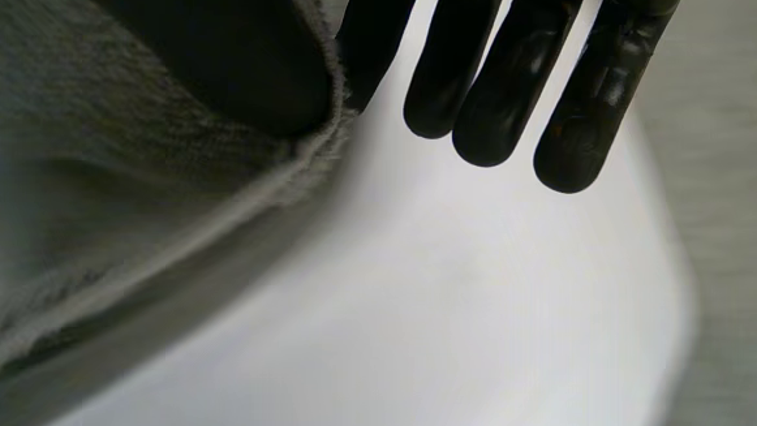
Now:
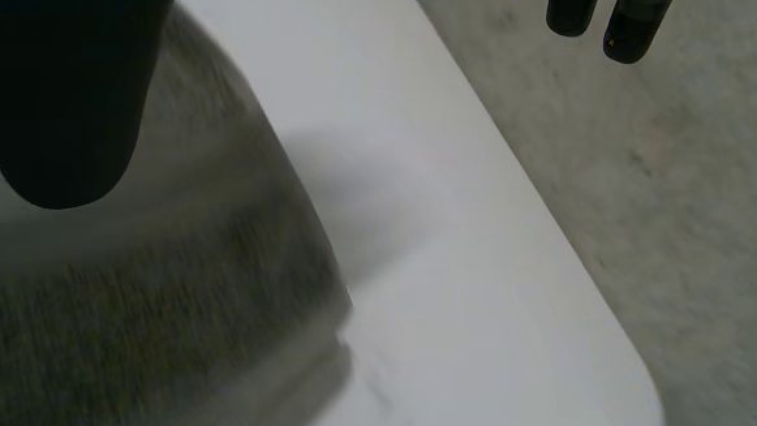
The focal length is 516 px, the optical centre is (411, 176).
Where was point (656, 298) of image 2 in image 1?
[719, 239]
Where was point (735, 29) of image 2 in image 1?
out of view
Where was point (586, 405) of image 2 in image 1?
[624, 313]
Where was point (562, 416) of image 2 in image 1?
[600, 316]
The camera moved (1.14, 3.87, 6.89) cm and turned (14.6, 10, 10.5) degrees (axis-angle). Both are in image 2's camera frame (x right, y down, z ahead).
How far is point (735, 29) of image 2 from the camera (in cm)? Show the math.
Match in image 1: out of view, so can't triangulate
Depth ≈ 47.1 cm
